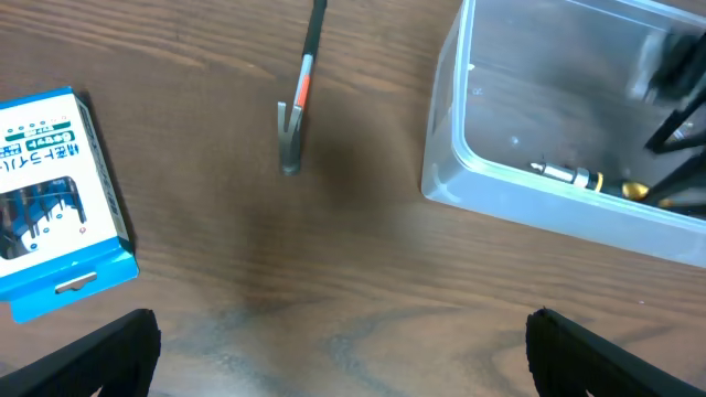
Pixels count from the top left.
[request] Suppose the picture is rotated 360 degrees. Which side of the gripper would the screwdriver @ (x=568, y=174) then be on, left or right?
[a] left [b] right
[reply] [b] right
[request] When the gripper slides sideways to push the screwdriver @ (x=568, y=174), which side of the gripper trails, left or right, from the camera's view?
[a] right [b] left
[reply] [b] left
